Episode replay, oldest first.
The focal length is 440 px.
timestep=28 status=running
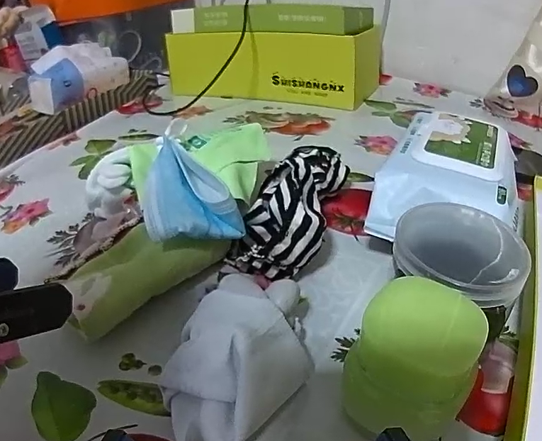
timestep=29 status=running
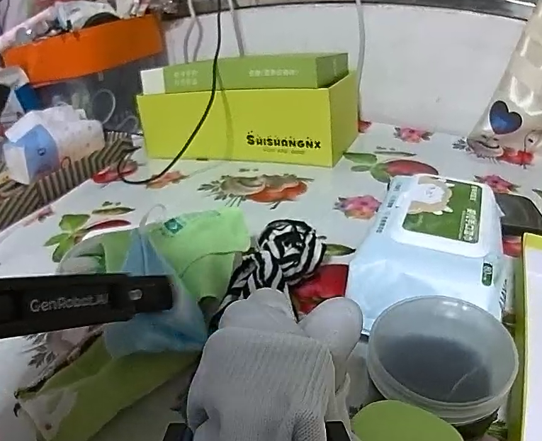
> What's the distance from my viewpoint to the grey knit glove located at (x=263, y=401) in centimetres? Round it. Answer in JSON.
{"value_cm": 10}
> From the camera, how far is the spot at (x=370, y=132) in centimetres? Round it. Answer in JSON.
{"value_cm": 63}
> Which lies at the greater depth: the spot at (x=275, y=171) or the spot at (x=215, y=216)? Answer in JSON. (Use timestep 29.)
{"value": "spot at (x=275, y=171)"}
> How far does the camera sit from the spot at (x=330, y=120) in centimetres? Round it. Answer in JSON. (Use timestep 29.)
{"value_cm": 49}
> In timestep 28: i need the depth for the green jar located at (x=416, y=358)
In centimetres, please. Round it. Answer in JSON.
{"value_cm": 14}
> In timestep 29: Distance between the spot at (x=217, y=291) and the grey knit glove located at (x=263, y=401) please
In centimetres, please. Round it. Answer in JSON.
{"value_cm": 17}
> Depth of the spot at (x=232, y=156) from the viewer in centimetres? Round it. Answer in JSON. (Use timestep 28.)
{"value_cm": 30}
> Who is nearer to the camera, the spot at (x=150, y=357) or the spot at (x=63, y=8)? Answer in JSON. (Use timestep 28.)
{"value": "spot at (x=150, y=357)"}
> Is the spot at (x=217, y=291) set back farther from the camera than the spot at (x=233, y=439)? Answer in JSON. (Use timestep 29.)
{"value": true}
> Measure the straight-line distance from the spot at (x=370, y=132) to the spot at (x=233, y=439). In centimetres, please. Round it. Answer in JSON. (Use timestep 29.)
{"value_cm": 58}
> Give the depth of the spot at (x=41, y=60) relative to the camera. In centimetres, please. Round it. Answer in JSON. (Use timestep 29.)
{"value_cm": 64}
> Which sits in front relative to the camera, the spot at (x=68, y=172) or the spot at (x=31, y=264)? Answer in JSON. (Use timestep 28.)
{"value": "spot at (x=31, y=264)"}
